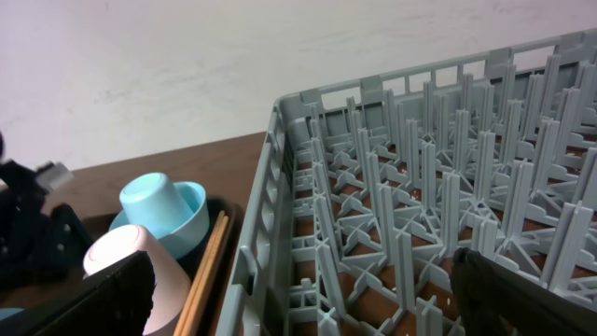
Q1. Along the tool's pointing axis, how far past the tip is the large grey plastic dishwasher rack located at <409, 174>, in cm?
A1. Looks like 26.9cm.

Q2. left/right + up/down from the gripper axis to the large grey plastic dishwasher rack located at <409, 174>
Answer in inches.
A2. Move 5.5in to the right and 3.7in down.

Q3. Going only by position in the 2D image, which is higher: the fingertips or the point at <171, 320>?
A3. In the 2D image, the fingertips appear higher than the point at <171, 320>.

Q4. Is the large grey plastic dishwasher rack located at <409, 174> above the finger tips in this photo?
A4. Yes.

